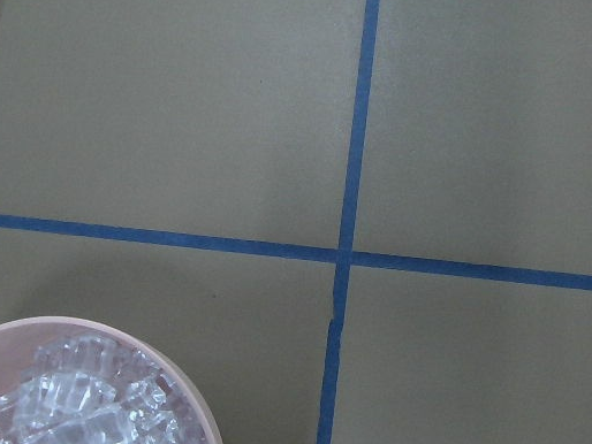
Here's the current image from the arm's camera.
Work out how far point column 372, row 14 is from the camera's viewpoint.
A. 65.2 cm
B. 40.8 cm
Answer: B
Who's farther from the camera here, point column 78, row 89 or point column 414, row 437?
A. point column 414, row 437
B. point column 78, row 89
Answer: B
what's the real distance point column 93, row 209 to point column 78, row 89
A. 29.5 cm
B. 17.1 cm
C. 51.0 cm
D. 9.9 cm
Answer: D
